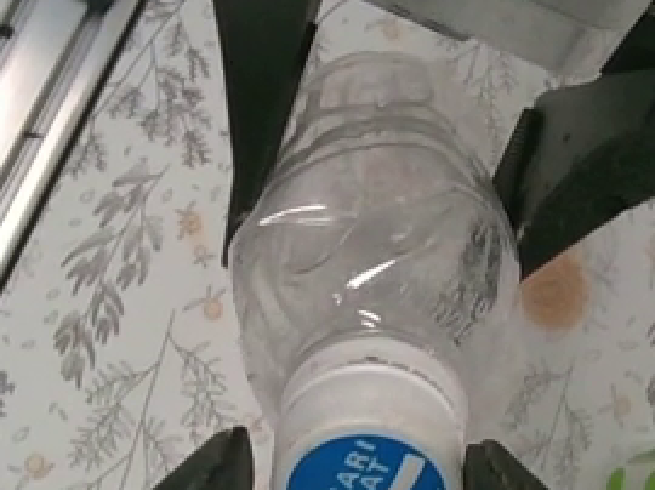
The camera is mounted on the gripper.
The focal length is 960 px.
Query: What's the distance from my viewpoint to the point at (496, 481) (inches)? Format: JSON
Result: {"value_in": 4.7}
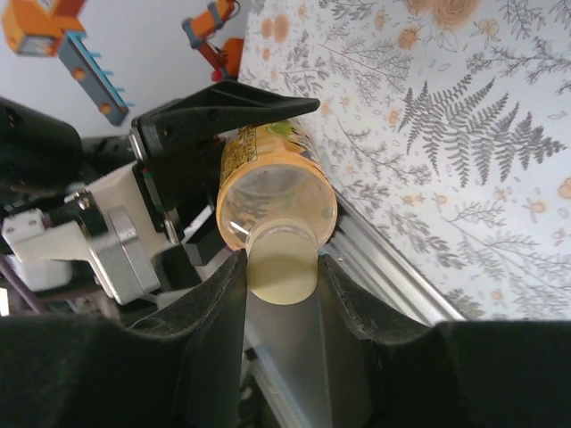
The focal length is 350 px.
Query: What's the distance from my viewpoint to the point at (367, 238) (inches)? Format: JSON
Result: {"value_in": 18.5}
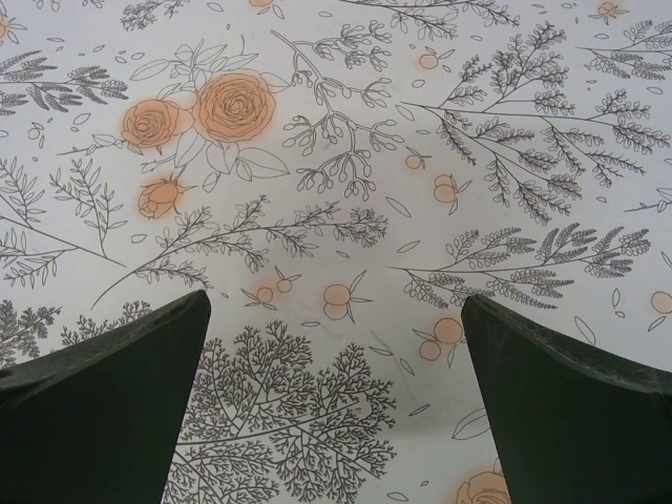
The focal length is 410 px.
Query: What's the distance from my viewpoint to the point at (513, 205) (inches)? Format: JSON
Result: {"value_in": 7.2}
